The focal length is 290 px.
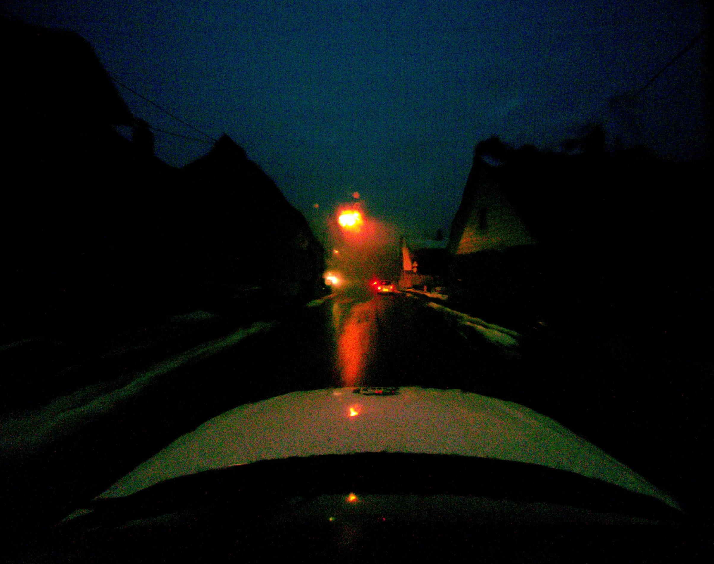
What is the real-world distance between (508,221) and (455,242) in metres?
4.67

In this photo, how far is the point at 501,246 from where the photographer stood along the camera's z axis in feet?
37.3

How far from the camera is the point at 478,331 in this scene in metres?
8.21

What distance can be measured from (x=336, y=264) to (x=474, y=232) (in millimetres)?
31575

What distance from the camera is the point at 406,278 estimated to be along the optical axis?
1415 inches

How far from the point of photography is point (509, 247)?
10961mm

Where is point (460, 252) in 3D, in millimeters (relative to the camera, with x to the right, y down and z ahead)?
(5403, -1548, 14905)

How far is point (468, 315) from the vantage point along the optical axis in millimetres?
11220

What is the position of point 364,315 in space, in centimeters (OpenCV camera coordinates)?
(31, 138, 1216)

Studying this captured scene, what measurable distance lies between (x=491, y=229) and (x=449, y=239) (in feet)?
12.5

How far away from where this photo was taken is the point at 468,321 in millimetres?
9700

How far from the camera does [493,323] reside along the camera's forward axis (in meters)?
9.07

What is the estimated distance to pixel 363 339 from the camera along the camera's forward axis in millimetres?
7168

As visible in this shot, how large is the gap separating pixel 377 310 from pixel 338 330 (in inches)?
232

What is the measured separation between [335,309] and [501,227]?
3417 centimetres

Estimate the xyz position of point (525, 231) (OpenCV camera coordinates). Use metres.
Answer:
(6.02, -1.79, 10.04)

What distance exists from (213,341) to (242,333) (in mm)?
1256

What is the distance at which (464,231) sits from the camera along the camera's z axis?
14456mm
